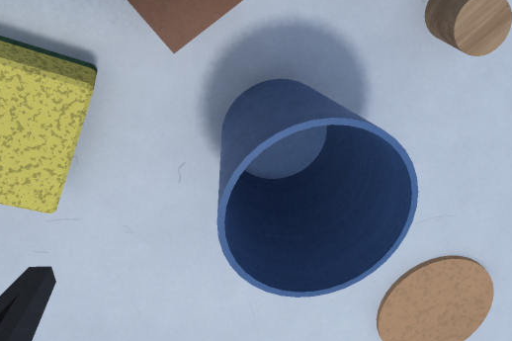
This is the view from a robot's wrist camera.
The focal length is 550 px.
<question>What is the remaining forward travel for the fingers to reach the cylinder?
[a] 14.3 inches [b] 7.0 inches</question>
<answer>b</answer>
<question>Report the distance the coaster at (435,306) lies ahead of the fingertips along the gripper's heading.
[a] 7.3 inches [b] 1.3 inches [c] 4.1 inches [d] 2.4 inches</question>
<answer>a</answer>
<question>how far left-right is the cup relative to the hand
[inches]</question>
<answer>0.4 inches to the right</answer>
<question>Which is closer to the hand's fingertips, the point at (206,20) or the point at (63,282)?
[a] the point at (63,282) [b] the point at (206,20)</question>
<answer>b</answer>
<question>Along the gripper's pointing direction, how far is the fingertip plane from the cup?
[a] 13.0 inches [b] 27.1 inches [c] 6.2 inches [d] 3.0 inches</question>
<answer>c</answer>
